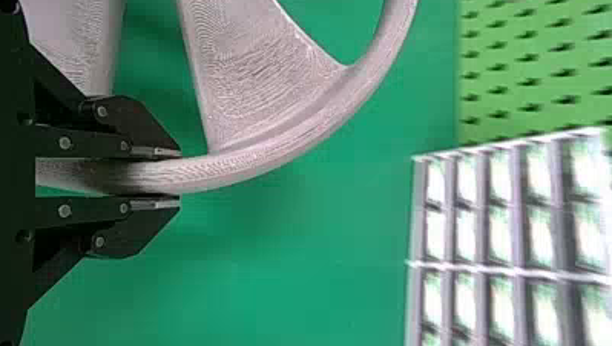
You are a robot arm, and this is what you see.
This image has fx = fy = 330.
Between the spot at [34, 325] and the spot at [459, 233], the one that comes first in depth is the spot at [34, 325].
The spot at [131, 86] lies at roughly 27 centimeters from the camera.
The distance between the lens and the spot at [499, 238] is 38 centimeters.
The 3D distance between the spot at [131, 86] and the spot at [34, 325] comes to 18 centimeters.
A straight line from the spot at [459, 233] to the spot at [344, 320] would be 19 centimeters long.
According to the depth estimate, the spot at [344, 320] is 36 centimeters from the camera.
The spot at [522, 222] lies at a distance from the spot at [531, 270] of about 5 centimeters.
